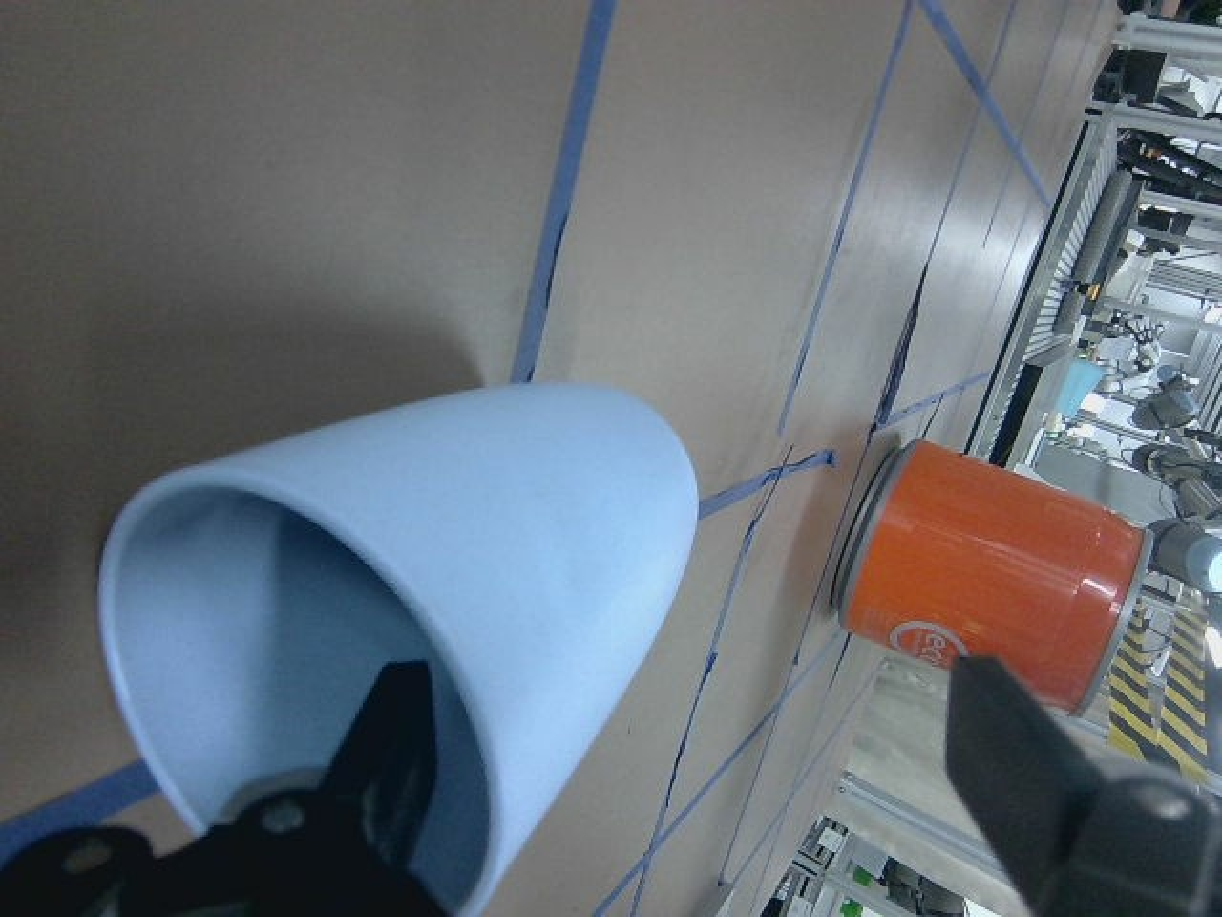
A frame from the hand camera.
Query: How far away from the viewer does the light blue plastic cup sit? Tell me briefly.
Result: The light blue plastic cup sits about 14.6 cm away.
